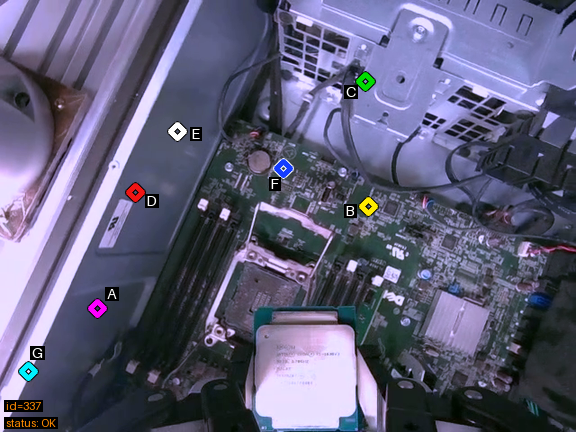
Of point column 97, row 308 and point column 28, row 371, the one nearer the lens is point column 28, row 371.
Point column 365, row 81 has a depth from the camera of 9.4 in.
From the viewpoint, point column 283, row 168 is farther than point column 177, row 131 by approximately 3.3 in.
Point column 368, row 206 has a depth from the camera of 12.4 in.
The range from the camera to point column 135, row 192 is 8.4 in.
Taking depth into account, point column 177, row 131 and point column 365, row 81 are 5.1 in apart.
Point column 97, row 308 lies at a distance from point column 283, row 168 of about 7.1 in.
